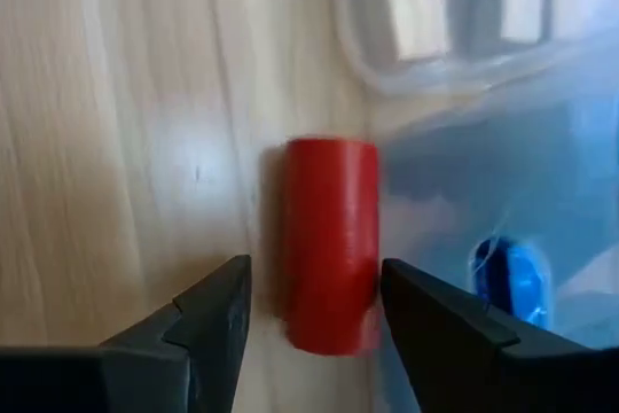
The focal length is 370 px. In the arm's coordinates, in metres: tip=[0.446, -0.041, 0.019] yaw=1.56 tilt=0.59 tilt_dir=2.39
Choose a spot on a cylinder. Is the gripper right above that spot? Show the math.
Cylinder: pixel (330, 187)
Where the gripper would land: (321, 271)
Gap right in the picture ≈ 0.000 m
Gap up in the picture ≈ 0.024 m
Picture right, in the arm's axes = (cos(yaw), sin(yaw)) = (cos(1.56), sin(1.56)) = (0.011, 1.000)
Picture up, in the arm's axes = (-sin(yaw), cos(yaw)) = (-1.000, 0.011)
Move = gap right * picture right + gap up * picture up = 0.000 * (0.011, 1.000) + 0.024 * (-1.000, 0.011) = (-0.024, 0.000) m
Target = tip + move = (0.446, -0.041) + (-0.024, 0.000) = (0.422, -0.041) m
Length of the move = sqrt((-0.024)^2 + 0.000^2) = 0.024 m
Lined up (within 0.02 m)? 0.024 >= 0.02, so no
